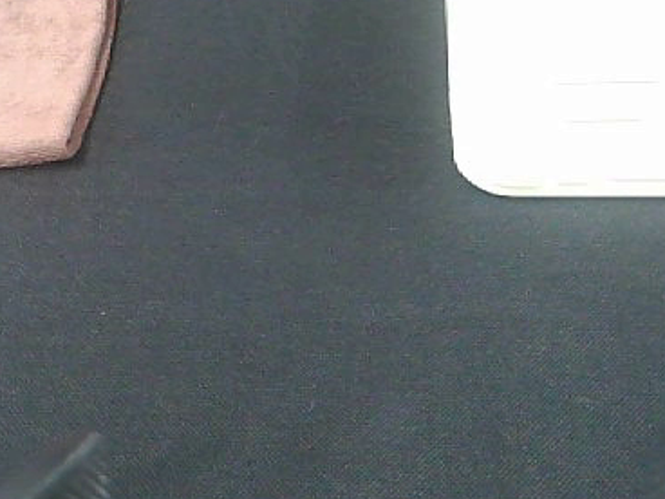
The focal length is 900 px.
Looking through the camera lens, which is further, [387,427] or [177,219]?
[177,219]

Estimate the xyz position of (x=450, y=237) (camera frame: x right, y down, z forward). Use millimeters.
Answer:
(61, -6, 465)

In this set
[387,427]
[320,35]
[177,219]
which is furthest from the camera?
[320,35]

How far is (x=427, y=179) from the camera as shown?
492 millimetres

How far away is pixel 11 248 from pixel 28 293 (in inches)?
1.29

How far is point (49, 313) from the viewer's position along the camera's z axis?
1.463 feet

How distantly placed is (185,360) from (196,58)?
22.2cm

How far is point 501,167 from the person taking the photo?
1.503 feet

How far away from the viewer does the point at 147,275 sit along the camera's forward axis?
18.05 inches

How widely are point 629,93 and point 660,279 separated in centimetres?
9.7

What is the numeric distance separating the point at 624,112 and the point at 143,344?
9.84 inches

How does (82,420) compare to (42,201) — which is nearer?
(82,420)

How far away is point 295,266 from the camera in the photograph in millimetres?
457

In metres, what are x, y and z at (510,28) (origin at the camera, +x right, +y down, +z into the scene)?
(0.075, -0.094, 0.382)

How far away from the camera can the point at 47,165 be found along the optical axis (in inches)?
20.18

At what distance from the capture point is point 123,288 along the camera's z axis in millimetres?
454

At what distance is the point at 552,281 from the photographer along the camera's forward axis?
0.44 meters

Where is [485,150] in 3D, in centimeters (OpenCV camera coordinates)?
(7.7, -5.0, 45.3)

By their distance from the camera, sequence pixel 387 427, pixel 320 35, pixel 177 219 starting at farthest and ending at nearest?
pixel 320 35 > pixel 177 219 > pixel 387 427

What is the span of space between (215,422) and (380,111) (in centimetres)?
21.7

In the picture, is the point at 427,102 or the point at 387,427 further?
the point at 427,102

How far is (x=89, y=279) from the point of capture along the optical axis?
45.9 centimetres

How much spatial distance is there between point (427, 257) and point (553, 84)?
10.8 cm
